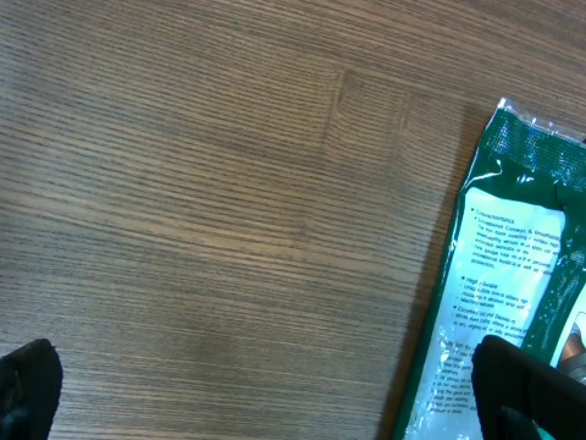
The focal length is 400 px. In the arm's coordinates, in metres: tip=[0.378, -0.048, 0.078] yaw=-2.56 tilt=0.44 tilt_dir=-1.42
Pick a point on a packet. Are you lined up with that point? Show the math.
Packet: pixel (549, 254)
Going straight down, the gripper lands at: (227, 283)
Gap right in the picture: about 0.168 m
Gap up in the picture: about 0.012 m
Picture right, in the arm's axes = (cos(yaw), sin(yaw)) = (cos(-2.56), sin(-2.56)) = (-0.836, -0.549)
Picture up, in the arm's axes = (-sin(yaw), cos(yaw)) = (0.549, -0.836)
Move = gap right * picture right + gap up * picture up = 0.168 * (-0.836, -0.549) + 0.012 * (0.549, -0.836) = (-0.134, -0.102) m
Target = tip + move = (0.378, -0.048) + (-0.134, -0.102) = (0.244, -0.150) m
Distance to move = sqrt((-0.134)^2 + (-0.102)^2) = 0.168 m
Lined up (within 0.02 m)? 0.168 >= 0.02, so no
